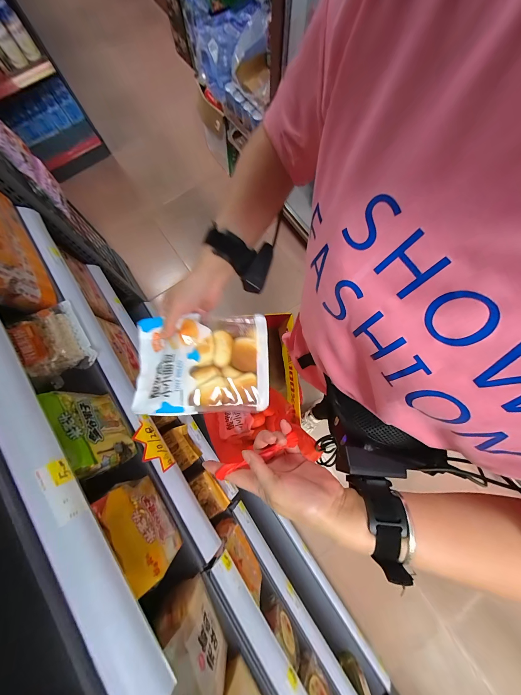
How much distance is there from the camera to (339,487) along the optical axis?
0.27 meters

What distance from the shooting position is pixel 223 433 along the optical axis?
0.54 meters

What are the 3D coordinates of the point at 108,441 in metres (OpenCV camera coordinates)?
(-0.254, 0.156, 0.425)

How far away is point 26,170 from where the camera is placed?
0.76 metres

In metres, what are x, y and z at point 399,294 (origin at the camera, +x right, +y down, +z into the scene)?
(0.096, -0.036, 0.177)

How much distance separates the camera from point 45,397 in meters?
0.38

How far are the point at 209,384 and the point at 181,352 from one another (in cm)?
5.8

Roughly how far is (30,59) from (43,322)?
2.02 meters

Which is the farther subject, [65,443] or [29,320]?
[29,320]

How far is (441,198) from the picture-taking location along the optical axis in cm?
14.4

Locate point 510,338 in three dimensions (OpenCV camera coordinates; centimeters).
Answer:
(14.1, -0.5, 14.4)

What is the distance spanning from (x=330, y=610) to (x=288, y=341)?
1135 mm

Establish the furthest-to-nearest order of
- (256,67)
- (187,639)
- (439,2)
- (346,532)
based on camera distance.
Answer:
(256,67) > (187,639) > (346,532) > (439,2)

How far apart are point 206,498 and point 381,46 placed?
78.6 centimetres

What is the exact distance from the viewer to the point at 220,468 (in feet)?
0.99

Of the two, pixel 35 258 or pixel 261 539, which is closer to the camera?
pixel 35 258

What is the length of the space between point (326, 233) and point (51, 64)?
2459mm

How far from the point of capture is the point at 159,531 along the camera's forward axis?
1.245ft

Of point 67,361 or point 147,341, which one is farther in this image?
point 67,361

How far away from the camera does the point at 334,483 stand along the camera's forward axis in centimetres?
26.9

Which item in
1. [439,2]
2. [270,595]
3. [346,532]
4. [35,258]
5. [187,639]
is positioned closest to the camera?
[439,2]

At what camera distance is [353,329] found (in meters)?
0.22

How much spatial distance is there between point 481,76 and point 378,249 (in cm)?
8.4
